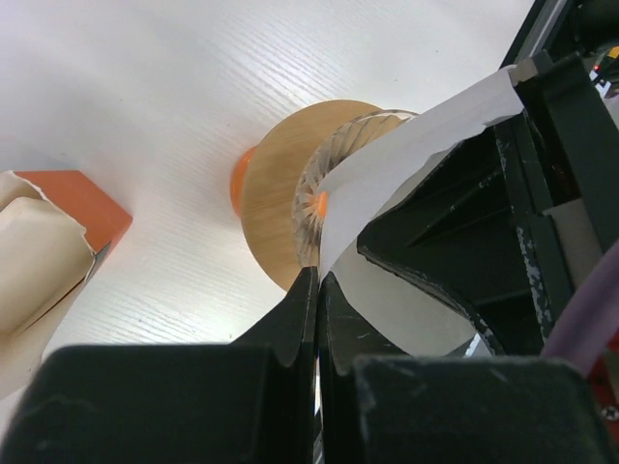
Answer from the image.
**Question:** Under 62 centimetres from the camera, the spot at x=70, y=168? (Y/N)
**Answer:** Y

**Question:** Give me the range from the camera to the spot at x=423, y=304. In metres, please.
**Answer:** 0.174 metres

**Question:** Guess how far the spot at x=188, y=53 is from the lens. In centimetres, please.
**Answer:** 30.1 centimetres

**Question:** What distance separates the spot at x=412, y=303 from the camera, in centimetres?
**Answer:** 17.6 centimetres

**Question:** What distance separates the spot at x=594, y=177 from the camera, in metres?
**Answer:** 0.079 metres

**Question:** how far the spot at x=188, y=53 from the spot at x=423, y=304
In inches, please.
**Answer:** 10.4 inches

